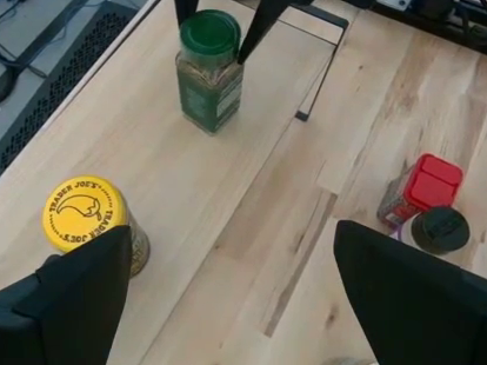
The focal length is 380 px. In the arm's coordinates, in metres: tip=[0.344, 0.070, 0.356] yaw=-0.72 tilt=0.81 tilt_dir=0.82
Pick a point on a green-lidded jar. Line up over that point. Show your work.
Green-lidded jar: at (211, 71)
Where the gripper would land: (202, 337)
Gap right in the picture ≈ 0.002 m
Gap up in the picture ≈ 0.167 m
Picture right, in the arm's axes = (cos(yaw), sin(yaw)) = (cos(-0.72), sin(-0.72)) = (0.752, -0.659)
Picture up, in the arm's axes = (-sin(yaw), cos(yaw)) = (0.659, 0.752)
Move = gap right * picture right + gap up * picture up = 0.002 * (0.752, -0.659) + 0.167 * (0.659, 0.752) = (0.112, 0.124) m
New position = tip + move = (0.344, 0.070) + (0.112, 0.124) = (0.456, 0.194) m
Distance to move = sqrt(0.112^2 + 0.124^2) = 0.167 m
Already lined up (within 0.02 m)? 0.167 >= 0.02, so no
